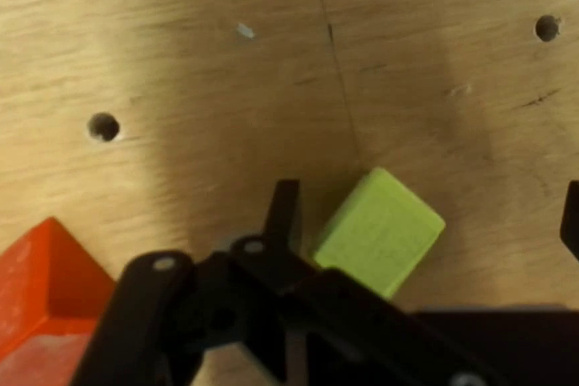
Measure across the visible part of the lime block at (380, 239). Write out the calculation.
Real size ~ 2.9 cm
Edge pixels: (339, 207), (416, 267)
Apparent size = sqrt((416 - 339)**2 + (267 - 207)**2) = 98 px
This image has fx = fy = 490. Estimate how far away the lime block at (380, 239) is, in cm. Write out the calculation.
Depth = focal length * real size / apparent size = 490 * 2.9 / 98 = 14.5 cm
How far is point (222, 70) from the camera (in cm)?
16.3
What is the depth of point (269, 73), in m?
0.166
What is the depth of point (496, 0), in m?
0.176
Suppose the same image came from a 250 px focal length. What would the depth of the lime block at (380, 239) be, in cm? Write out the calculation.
Depth = focal length * real size / apparent size = 250 * 2.9 / 98 = 7.4 cm
